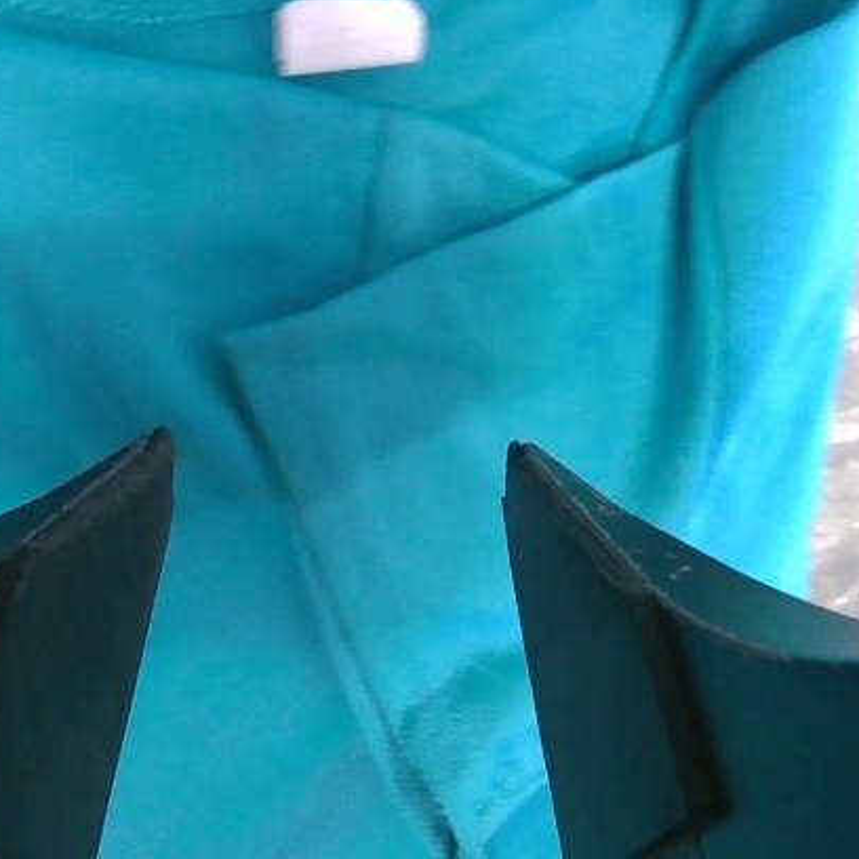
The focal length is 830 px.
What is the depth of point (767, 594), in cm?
8.1
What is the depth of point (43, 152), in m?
0.138
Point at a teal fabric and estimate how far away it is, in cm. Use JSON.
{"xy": [567, 236], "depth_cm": 17.9}
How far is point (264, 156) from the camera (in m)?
0.152
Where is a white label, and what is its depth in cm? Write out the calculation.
Location: (342, 32)
Endpoints: (274, 38), (425, 31)
Span in the image = √((425 − 274)² + (38 − 31)²) = 151 px
Actual span ≈ 2.8 cm
Distance = focal length × actual span / span in the image = 830 × 2.8 / 151 = 15.4 cm
